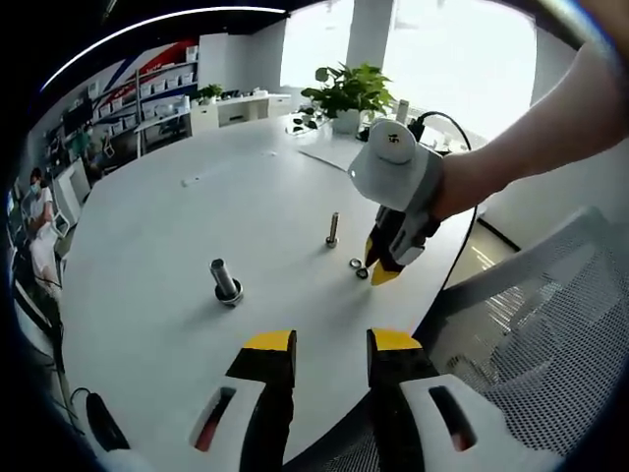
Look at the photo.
Checking pixel (x=374, y=151) against the thick bolt at (x=225, y=281), the farther from the camera turns out to be the thick bolt at (x=225, y=281).
Looking at the potted plant at (x=349, y=90) and the thin stud at (x=332, y=230), the camera sits closer to the thin stud.
The photo places pixel (x=352, y=322) at a depth of 24.3 centimetres.
Measured point to point, pixel (x=172, y=266) and the thin stud at (x=332, y=230) are 26.9 centimetres apart.
By my estimate, pixel (x=474, y=334) is 24.6 centimetres from the camera.
Measured from the camera, pixel (x=439, y=124) is 192.5 centimetres away.
The camera's distance to pixel (x=346, y=191) comes out to 47.2 centimetres.
The depth of pixel (x=172, y=266) is 26.4 centimetres.
